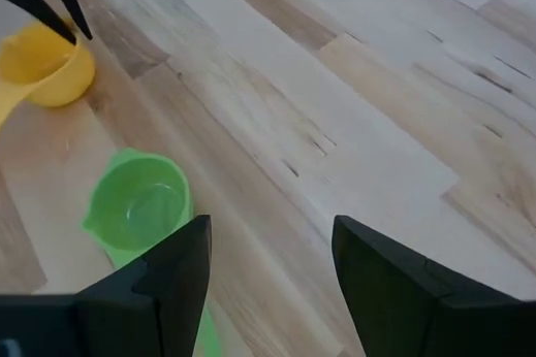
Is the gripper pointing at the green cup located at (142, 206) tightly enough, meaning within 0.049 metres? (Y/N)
N
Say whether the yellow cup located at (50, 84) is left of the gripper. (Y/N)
Y
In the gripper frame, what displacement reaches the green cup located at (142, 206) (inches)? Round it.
3 inches left, 2 inches down, 5 inches forward
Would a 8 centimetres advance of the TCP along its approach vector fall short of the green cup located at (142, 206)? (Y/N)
Y
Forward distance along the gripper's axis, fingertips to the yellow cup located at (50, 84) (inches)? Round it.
7 inches
